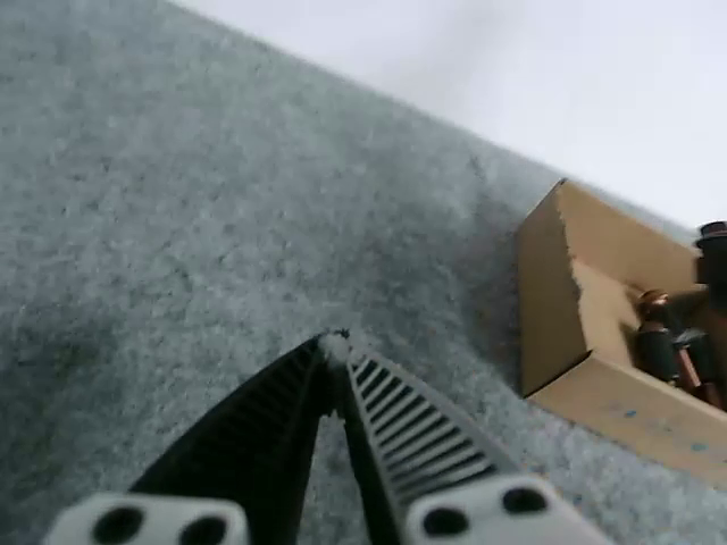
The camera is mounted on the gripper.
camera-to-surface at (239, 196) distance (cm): 28.5
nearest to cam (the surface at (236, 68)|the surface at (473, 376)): surface at (473, 376)
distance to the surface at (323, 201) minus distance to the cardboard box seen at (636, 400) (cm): 6.2
